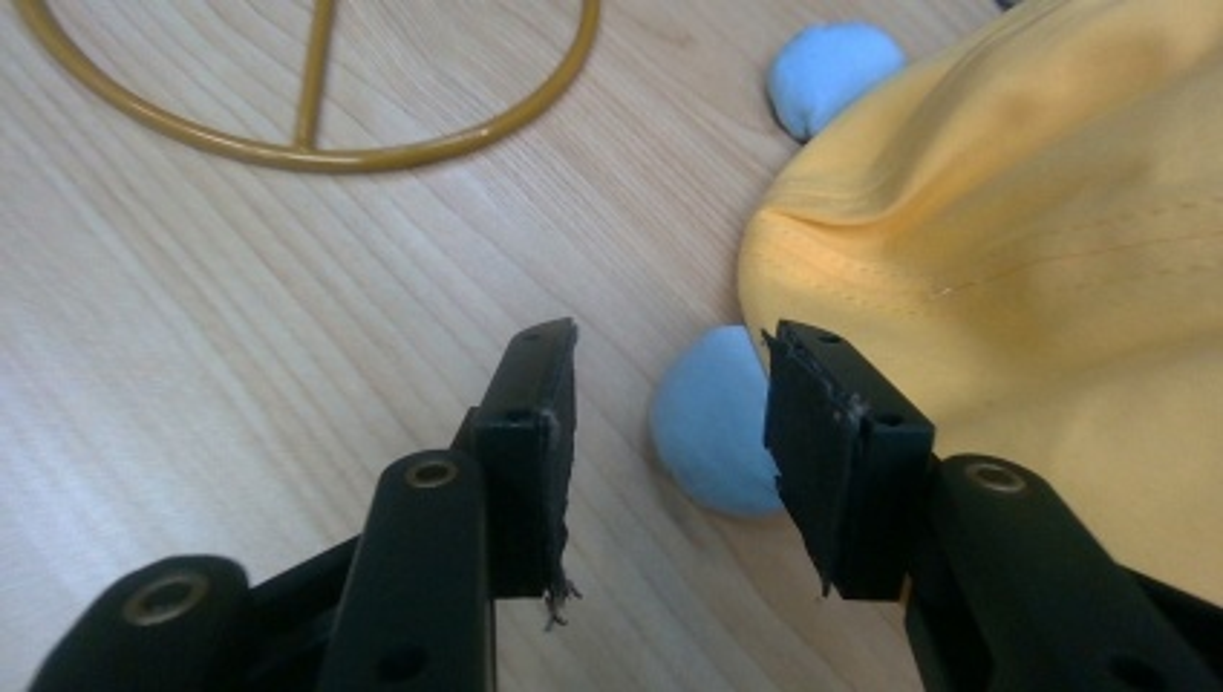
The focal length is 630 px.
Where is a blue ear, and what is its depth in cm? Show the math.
Position in the image: (708, 410)
Opposite edges: (701, 338), (720, 510)
Apparent size = √((720 − 701)² + (510 − 338)²) = 173 px
Actual size ≈ 4.0 cm
Depth = focal length × actual size / apparent size = 630 × 4.0 / 173 = 14.6 cm
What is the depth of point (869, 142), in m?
0.18
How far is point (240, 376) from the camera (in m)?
0.14
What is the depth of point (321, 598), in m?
0.07
